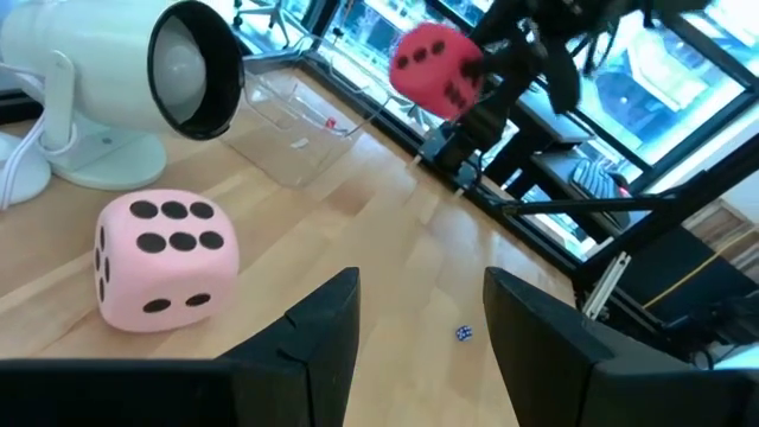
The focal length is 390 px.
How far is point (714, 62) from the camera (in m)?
2.987
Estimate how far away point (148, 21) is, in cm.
29.8
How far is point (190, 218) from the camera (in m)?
0.308
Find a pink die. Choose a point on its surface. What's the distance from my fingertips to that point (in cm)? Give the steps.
Where the fingertips would meet: at (418, 285), depth ≈ 11.0 cm
Pink die: at (159, 254), depth ≈ 27.1 cm
Forward = object depth − fingertip depth = 27.1 − 11.0 = 16.1 cm
Right of the fingertips ≈ -16.9 cm
Down from the fingertips ≈ 0.6 cm
Straight-line distance = √(forward² + right² + down²) = √(16.1² + (-16.9)² + 0.6²) = 23.3 cm
